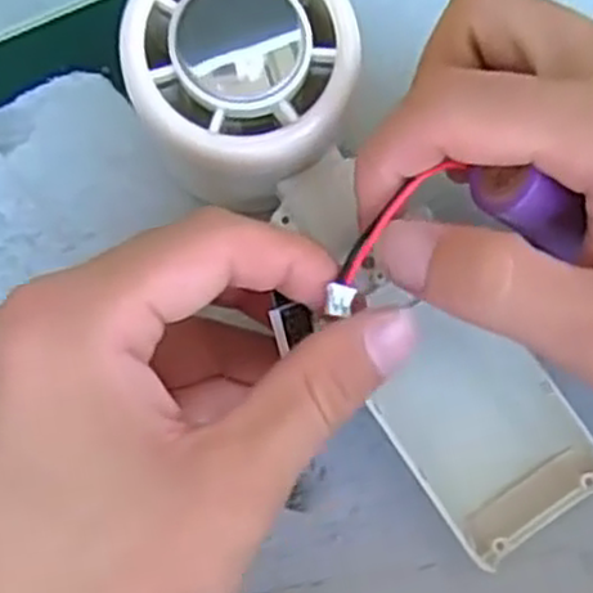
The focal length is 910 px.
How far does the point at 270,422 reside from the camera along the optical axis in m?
0.18

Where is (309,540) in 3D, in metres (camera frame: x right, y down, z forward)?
(0.003, 0.066, 0.244)

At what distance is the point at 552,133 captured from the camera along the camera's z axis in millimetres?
182

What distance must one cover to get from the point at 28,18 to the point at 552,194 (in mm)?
184

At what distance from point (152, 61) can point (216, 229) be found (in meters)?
0.05

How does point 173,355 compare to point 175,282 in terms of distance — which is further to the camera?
point 173,355

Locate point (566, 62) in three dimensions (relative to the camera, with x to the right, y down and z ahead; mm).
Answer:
(59, -51, 199)

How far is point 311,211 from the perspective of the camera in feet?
0.77

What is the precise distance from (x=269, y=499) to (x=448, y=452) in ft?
0.23

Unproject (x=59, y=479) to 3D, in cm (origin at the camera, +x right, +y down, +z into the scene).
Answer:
(-4.2, 3.2, 16.4)

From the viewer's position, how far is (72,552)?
6.38 inches

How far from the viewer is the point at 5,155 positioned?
0.904 feet

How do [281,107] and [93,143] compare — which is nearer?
[281,107]

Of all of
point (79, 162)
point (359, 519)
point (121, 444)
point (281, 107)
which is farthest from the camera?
point (79, 162)

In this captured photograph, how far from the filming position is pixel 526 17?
0.20m

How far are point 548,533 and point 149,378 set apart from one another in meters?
0.12

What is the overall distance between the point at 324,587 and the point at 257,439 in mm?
78

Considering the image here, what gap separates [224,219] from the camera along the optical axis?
0.626 ft

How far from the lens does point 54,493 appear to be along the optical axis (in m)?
0.16

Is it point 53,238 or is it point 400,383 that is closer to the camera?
point 400,383

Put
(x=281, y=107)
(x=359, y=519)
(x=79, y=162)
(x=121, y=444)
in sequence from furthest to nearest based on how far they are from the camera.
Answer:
1. (x=79, y=162)
2. (x=359, y=519)
3. (x=281, y=107)
4. (x=121, y=444)

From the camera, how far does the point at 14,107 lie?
0.923 ft
